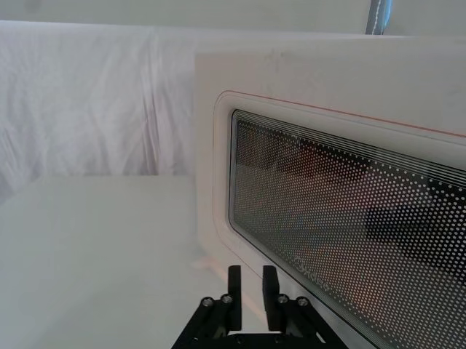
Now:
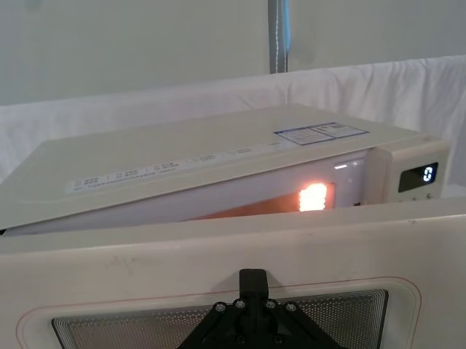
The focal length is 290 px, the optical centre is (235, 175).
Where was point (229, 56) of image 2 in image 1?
[330, 25]
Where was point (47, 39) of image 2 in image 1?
out of view
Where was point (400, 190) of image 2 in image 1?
out of view
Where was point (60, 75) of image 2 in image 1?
[188, 22]
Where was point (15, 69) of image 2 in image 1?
[156, 12]
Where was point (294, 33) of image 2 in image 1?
[394, 10]
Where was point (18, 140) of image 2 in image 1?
[167, 54]
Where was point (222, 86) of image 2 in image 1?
[331, 37]
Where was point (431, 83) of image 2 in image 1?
out of view
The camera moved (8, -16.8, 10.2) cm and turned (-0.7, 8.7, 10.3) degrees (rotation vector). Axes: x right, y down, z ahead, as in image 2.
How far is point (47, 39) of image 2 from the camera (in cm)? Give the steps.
In image 1: out of view, so can't triangulate
Estimated depth ~ 64.6 cm
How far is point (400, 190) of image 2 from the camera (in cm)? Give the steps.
In image 1: out of view, so can't triangulate
Estimated depth ~ 28.7 cm
